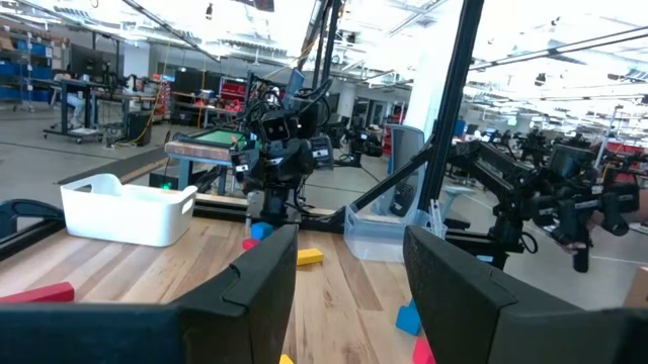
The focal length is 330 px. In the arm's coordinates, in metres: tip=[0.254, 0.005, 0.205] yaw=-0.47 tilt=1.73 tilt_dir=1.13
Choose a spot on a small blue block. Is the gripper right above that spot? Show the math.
Small blue block: pixel (408, 320)
Going straight down, the gripper lands: below the image
Gap right in the image ~ 0.131 m
Gap up in the image ~ 0.292 m
Image right, in the arm's axes = (cos(yaw), sin(yaw)) = (cos(-0.47), sin(-0.47)) = (0.892, -0.453)
Image up, in the arm's axes = (-sin(yaw), cos(yaw)) = (0.453, 0.892)
Move = gap right * image right + gap up * image up = 0.131 * (0.892, -0.453) + 0.292 * (0.453, 0.892) = (0.249, 0.201) m
Target = tip + move = (0.254, 0.005) + (0.249, 0.201) = (0.503, 0.206) m
Distance to move = sqrt(0.249**2 + 0.201**2) = 0.320 m
Lined up (within 0.02 m)? 0.320 >= 0.02, so no
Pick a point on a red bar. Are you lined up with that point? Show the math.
Red bar: pixel (57, 292)
Going straight down, the gripper lands: below the image
Gap right in the image ~ -0.295 m
Gap up in the image ~ 0.239 m
Image right, in the arm's axes = (cos(yaw), sin(yaw)) = (cos(-0.47), sin(-0.47)) = (0.892, -0.453)
Image up, in the arm's axes = (-sin(yaw), cos(yaw)) = (0.453, 0.892)
Move = gap right * image right + gap up * image up = -0.295 * (0.892, -0.453) + 0.239 * (0.453, 0.892) = (-0.155, 0.347) m
Target = tip + move = (0.254, 0.005) + (-0.155, 0.347) = (0.099, 0.352) m
Distance to move = sqrt((-0.155)**2 + 0.347**2) = 0.380 m
Lined up (within 0.02 m)? 0.380 >= 0.02, so no
